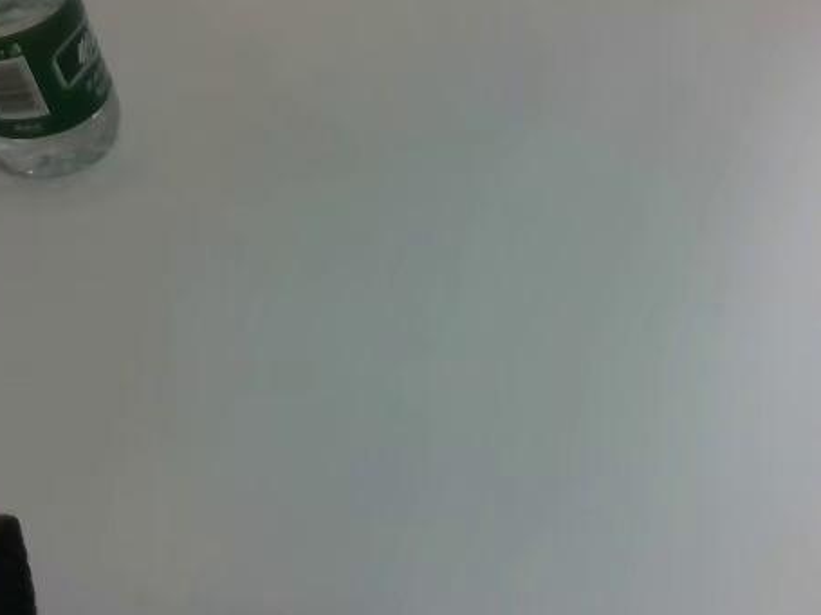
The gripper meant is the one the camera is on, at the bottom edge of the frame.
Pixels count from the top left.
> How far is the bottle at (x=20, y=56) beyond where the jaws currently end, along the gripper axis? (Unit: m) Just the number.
0.347
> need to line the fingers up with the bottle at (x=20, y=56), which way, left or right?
left
